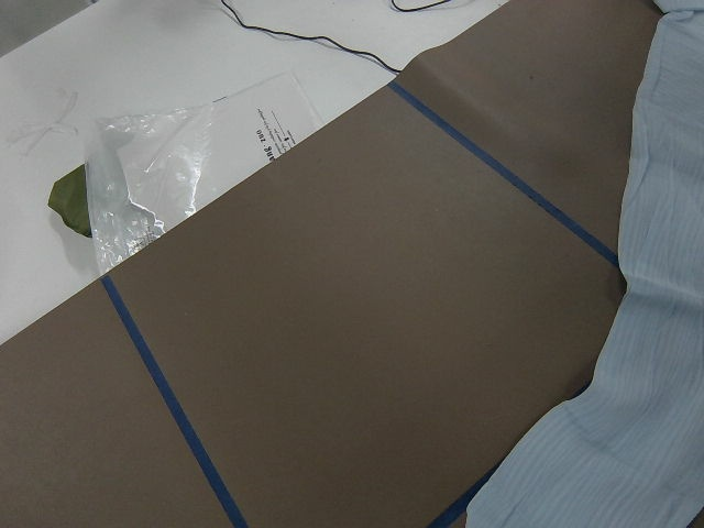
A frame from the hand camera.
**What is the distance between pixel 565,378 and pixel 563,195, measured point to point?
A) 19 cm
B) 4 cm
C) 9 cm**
A)

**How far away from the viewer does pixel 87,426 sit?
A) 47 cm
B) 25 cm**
A)

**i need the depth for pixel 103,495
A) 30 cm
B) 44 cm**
B)

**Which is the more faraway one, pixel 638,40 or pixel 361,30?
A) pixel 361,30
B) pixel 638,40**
A)

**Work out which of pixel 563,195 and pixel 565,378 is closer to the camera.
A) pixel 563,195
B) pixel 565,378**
B)

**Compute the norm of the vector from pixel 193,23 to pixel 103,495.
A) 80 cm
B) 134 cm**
A)

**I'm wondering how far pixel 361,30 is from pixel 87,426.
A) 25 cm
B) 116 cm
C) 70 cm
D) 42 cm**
C)

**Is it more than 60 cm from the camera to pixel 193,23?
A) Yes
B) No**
A)

